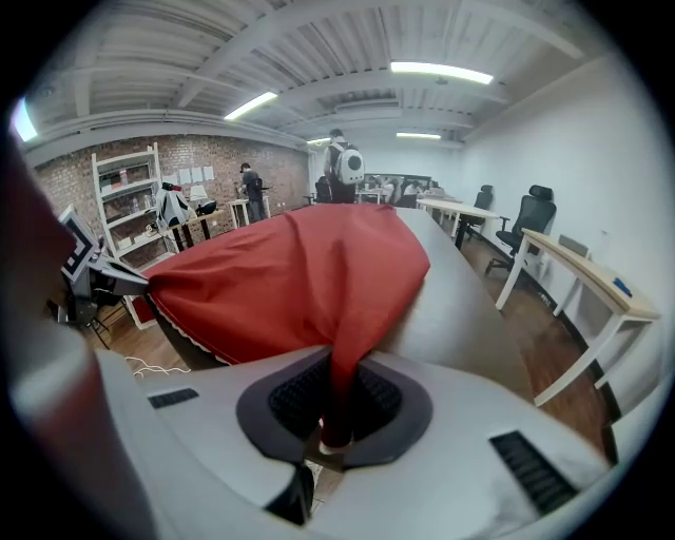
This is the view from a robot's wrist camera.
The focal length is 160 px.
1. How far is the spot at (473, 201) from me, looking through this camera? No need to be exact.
The depth is 3.1 meters.
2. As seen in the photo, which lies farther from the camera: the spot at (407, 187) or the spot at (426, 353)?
The spot at (407, 187) lies farther out.
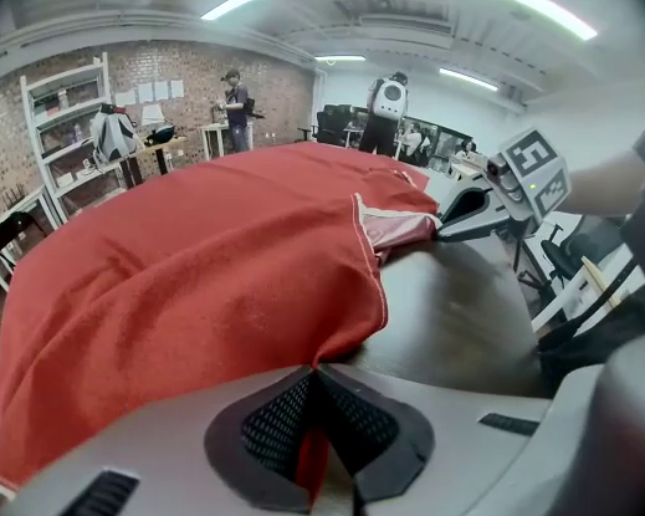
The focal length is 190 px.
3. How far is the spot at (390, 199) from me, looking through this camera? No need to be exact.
The depth is 0.3 meters.
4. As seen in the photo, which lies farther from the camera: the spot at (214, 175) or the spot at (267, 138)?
The spot at (267, 138) lies farther out.
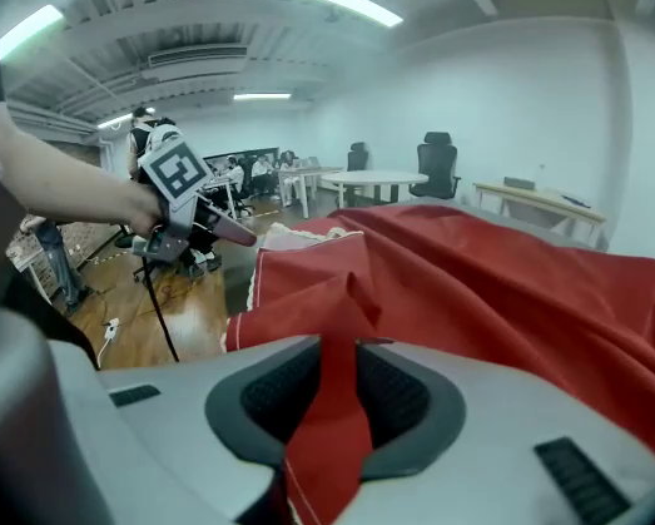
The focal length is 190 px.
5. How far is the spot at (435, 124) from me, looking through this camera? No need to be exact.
The depth is 1.9 meters.
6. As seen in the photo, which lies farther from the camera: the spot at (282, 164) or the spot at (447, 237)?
The spot at (282, 164) lies farther out.
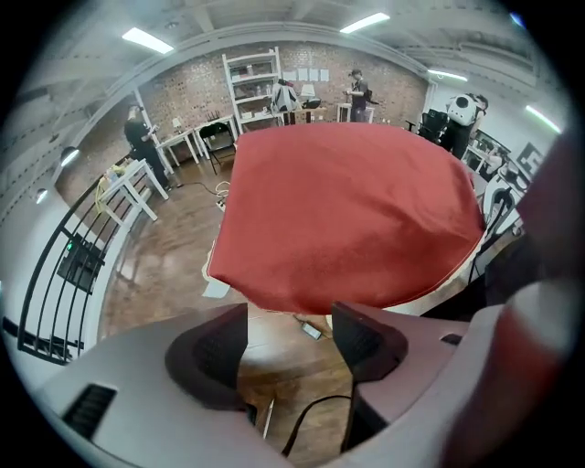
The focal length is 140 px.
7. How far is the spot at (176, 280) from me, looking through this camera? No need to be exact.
The depth is 1.0 meters.
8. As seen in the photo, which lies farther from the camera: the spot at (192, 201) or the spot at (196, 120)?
The spot at (196, 120) lies farther out.
